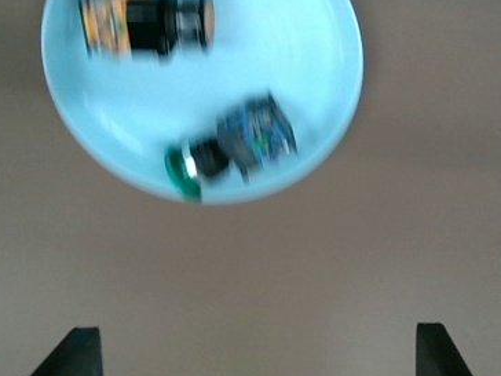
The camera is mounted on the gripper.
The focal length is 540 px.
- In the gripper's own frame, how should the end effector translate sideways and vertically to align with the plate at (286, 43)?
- right 0.4cm; up 10.2cm
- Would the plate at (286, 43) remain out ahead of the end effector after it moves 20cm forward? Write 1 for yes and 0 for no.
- 0
